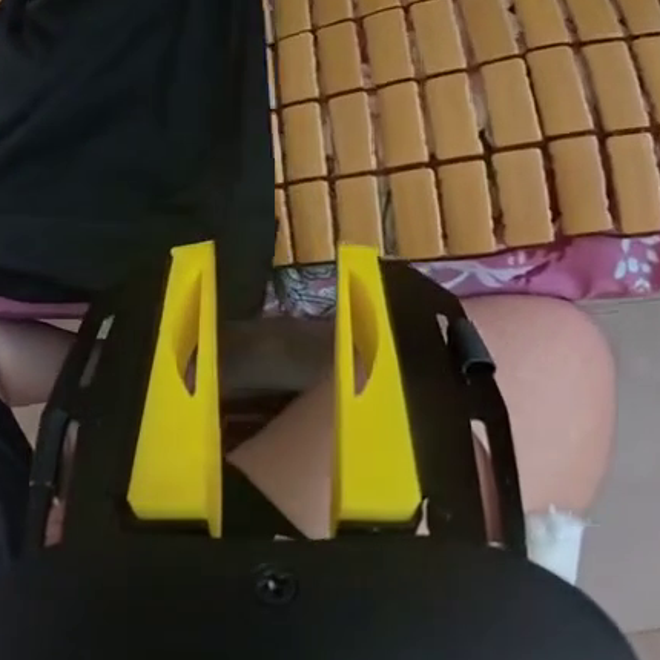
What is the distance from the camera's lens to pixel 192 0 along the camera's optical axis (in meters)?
0.21

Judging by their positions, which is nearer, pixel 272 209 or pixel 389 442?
pixel 389 442

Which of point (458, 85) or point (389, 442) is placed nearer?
point (389, 442)

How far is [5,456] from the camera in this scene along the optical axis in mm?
402

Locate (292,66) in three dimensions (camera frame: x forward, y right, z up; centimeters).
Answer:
(19.3, -1.7, 13.4)

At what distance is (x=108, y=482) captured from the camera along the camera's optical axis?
0.06 meters

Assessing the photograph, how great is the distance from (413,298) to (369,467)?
42mm

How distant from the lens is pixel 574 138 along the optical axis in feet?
0.50

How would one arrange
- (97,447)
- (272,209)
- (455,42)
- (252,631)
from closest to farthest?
(252,631)
(97,447)
(455,42)
(272,209)

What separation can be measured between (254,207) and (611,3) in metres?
0.20

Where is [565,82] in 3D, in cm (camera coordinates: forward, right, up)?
(14.8, 10.4, 9.8)

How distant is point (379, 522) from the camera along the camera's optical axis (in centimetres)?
6.5

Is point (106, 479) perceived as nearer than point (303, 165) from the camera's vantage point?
Yes

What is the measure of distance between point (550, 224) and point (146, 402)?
163mm

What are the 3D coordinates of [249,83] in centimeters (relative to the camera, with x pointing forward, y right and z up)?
(20.1, -4.2, 13.0)

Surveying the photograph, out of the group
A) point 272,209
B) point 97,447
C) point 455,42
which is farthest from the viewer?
point 272,209

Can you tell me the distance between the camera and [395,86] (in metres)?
0.18

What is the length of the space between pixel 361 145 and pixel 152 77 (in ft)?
0.51

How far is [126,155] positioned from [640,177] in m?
0.28

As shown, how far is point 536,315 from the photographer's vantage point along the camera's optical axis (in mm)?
195

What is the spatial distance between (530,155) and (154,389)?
6.52 inches

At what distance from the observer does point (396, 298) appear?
3.81 inches

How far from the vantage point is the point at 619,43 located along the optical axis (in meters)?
0.14
